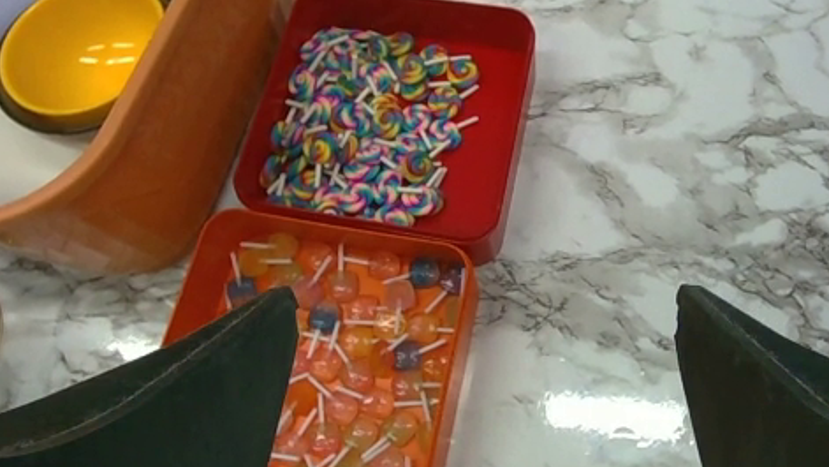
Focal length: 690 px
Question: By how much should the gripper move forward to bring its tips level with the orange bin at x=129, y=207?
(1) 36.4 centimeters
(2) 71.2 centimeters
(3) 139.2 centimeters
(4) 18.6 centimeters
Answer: (4)

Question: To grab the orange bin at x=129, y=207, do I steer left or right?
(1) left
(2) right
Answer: (1)

